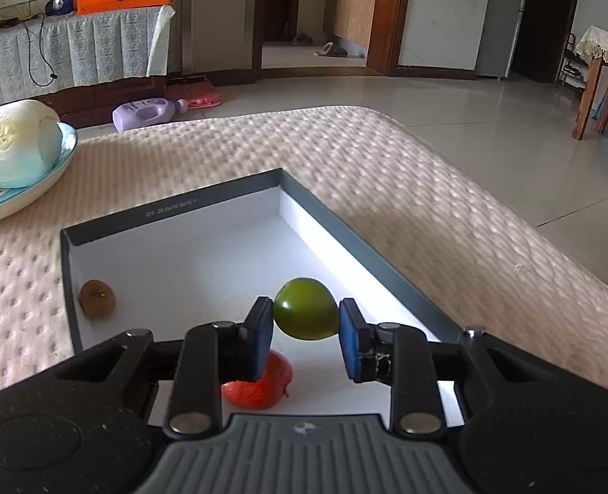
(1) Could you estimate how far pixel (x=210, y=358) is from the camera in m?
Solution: approx. 0.09 m
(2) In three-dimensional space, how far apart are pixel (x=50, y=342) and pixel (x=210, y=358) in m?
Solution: approx. 0.19 m
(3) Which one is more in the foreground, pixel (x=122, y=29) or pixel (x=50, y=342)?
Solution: pixel (x=50, y=342)
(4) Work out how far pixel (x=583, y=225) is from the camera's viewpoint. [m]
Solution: approx. 1.27 m
